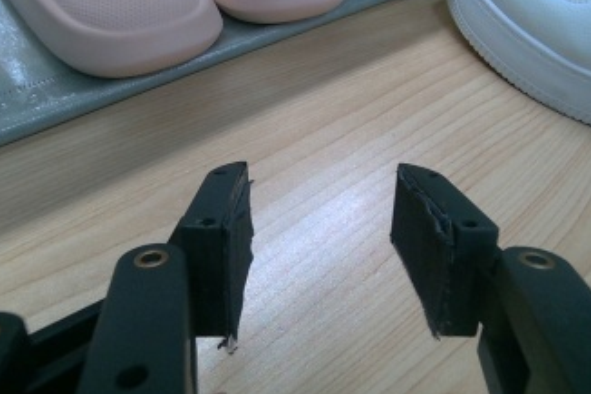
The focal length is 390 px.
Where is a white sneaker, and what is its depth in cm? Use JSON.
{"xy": [579, 40], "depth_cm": 22.8}
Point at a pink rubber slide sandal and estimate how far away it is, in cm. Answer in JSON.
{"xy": [122, 29], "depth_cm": 18.0}
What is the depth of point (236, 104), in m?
0.214
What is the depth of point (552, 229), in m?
0.202
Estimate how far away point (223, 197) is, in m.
0.088
